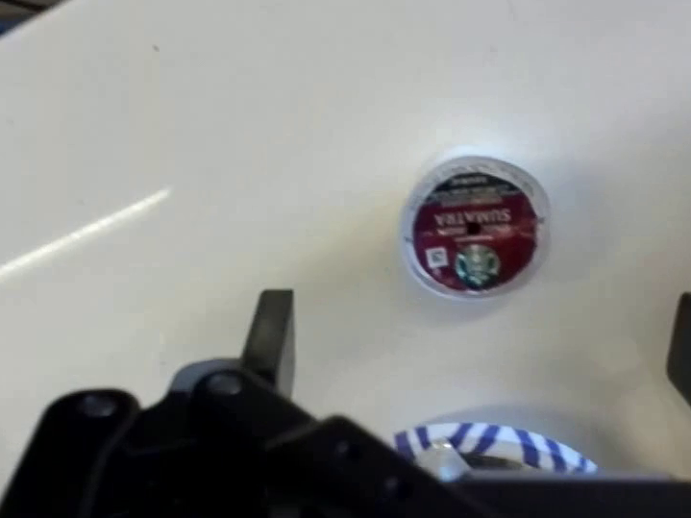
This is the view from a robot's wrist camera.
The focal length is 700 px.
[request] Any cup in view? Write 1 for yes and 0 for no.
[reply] 1
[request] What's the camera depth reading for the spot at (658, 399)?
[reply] about 0.300 meters
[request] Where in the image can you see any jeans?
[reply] jeans not visible
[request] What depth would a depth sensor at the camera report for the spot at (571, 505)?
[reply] about 0.091 meters
